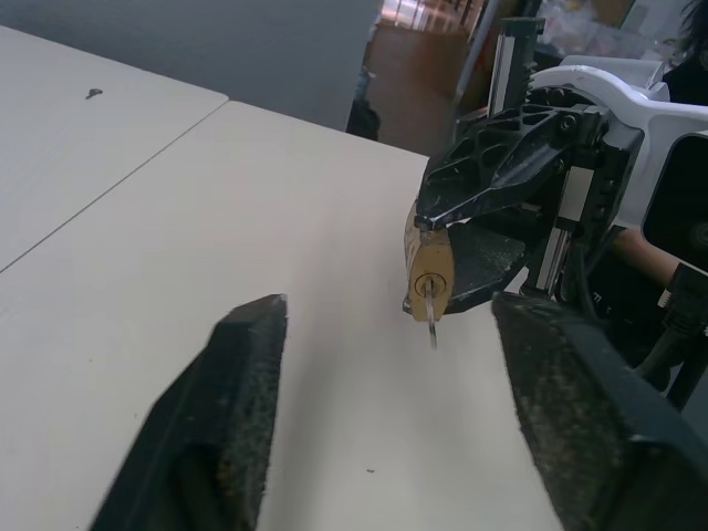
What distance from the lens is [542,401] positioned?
0.251 feet

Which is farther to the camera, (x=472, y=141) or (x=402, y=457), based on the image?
(x=402, y=457)

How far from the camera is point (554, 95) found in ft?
0.493

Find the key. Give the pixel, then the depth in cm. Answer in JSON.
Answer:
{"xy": [430, 314], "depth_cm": 11.8}

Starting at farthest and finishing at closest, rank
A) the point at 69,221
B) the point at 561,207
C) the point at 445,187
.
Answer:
the point at 69,221
the point at 561,207
the point at 445,187

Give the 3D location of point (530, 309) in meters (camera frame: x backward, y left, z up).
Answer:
(-0.086, -0.035, -0.008)

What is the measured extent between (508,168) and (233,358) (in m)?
0.086

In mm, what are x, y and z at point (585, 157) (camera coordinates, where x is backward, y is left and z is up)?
(-138, -73, 35)

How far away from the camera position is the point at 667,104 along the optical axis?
14.8cm

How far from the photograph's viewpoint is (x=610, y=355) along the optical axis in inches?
2.61

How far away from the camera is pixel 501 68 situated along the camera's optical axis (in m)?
0.143

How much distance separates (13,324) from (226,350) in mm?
216

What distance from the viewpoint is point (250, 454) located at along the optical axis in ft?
0.227

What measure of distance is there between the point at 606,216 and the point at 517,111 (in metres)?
0.046

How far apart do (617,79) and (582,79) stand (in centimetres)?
1.3

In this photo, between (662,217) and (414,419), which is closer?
(662,217)

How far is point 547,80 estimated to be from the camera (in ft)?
0.531

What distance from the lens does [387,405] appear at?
242 millimetres
